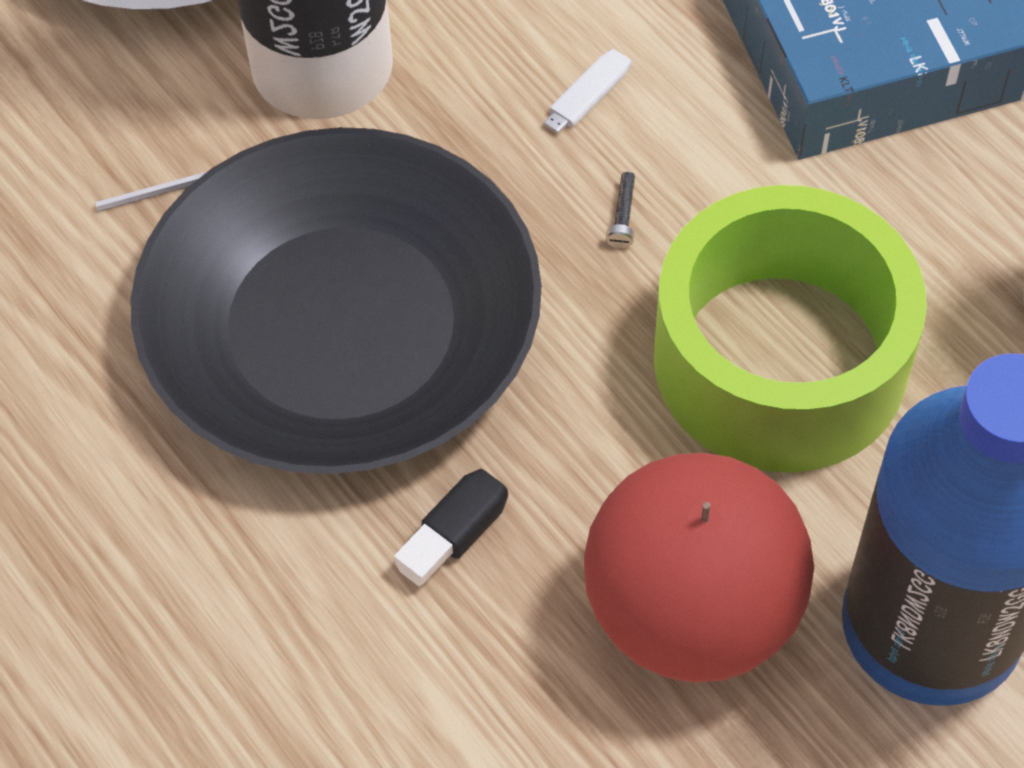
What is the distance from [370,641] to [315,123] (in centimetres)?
23.5

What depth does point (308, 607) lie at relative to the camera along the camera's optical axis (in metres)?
0.77

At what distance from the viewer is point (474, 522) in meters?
0.77

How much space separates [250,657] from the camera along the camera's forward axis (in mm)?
760

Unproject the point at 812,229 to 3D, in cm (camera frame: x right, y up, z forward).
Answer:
(11.4, 5.9, 80.5)

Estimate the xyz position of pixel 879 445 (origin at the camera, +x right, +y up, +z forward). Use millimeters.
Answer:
(139, -23, 799)

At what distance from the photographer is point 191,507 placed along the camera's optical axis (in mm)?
791

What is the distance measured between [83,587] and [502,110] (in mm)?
265

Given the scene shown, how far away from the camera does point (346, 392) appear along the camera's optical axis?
0.81 m

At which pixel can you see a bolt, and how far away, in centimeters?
(622,217), 84.4 centimeters

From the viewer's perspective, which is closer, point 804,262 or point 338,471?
point 338,471

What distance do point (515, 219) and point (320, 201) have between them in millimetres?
82

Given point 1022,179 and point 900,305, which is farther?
point 1022,179

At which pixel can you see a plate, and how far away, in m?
(336, 300), 0.831 m

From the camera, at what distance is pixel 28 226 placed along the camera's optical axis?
857mm

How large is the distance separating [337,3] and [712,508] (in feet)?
0.85

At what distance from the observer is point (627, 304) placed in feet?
2.73

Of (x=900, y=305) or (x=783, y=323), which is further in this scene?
(x=783, y=323)

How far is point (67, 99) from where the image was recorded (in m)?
0.89
